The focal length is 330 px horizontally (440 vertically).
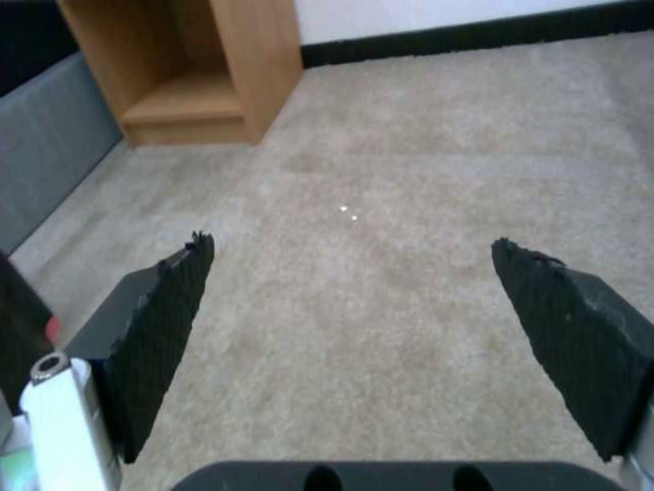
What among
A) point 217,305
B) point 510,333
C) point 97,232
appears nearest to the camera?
point 510,333

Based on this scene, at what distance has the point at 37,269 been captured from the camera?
2.062ft

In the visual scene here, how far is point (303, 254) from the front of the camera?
511 mm

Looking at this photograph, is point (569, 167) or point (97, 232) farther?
point (97, 232)

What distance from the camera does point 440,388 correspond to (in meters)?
0.349

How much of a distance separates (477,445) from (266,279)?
1.028 feet

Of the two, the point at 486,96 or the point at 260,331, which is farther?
the point at 486,96

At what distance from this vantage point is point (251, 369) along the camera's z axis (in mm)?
408

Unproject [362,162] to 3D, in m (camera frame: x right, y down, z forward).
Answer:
(0.064, -0.120, 0.627)

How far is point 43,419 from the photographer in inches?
2.40

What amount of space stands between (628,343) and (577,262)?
0.412m

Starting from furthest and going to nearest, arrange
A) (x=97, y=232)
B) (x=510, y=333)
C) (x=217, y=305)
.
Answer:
(x=97, y=232) > (x=217, y=305) > (x=510, y=333)

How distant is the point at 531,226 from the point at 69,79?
1000mm

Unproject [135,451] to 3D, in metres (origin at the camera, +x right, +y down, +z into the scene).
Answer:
(-0.046, 0.036, 0.078)

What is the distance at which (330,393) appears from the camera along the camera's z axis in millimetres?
369

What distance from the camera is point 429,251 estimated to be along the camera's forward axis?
46.2cm

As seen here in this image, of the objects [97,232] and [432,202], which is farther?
[97,232]

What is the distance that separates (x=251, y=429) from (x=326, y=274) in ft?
0.608

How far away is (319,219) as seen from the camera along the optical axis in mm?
552

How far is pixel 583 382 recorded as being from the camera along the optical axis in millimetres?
84

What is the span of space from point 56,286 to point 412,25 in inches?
34.08

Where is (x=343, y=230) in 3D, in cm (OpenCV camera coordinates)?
(2.4, -2.0, 52.4)

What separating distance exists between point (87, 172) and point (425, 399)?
896 mm
